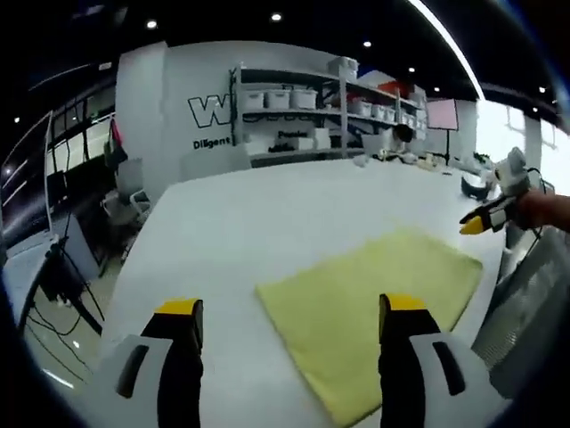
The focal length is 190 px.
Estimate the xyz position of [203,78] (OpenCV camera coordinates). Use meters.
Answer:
(-1.217, -1.920, 1.970)

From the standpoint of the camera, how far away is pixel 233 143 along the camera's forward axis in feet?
8.348

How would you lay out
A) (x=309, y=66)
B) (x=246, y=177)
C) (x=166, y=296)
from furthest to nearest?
(x=309, y=66) > (x=246, y=177) > (x=166, y=296)

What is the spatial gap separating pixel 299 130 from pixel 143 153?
7.900ft

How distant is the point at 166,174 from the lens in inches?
84.90

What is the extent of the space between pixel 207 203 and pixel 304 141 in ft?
7.143

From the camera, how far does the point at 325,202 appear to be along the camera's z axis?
0.562m

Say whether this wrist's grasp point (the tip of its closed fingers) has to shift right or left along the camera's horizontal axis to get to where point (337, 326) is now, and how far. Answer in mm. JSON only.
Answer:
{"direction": "right", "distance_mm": 61}

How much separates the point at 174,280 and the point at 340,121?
11.780 feet

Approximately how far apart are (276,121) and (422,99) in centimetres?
399.9

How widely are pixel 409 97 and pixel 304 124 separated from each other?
336.1 centimetres

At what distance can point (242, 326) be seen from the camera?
200 mm

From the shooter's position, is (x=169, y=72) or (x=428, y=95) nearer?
(x=169, y=72)

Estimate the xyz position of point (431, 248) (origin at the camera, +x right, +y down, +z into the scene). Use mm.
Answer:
(296, 72, 306)

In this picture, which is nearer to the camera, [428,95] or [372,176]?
[372,176]

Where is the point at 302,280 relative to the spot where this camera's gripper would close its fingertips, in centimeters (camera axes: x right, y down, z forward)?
(2.2, 5.0, 14.8)

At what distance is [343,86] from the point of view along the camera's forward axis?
2.282 m

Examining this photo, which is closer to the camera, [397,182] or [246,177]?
[397,182]

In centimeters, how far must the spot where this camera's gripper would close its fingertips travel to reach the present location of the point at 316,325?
11.5

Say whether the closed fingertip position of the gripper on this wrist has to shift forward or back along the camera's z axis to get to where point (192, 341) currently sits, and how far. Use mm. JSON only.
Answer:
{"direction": "back", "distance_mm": 60}

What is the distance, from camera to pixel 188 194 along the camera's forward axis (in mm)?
719

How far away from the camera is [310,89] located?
9.028 ft

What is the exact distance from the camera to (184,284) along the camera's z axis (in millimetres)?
263

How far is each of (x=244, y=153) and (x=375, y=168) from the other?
2.773 ft

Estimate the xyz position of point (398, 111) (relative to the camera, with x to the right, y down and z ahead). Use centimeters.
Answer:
(222.5, -207.9, 295.8)

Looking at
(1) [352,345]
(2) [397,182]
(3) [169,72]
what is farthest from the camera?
(3) [169,72]

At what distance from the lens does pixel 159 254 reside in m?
0.338
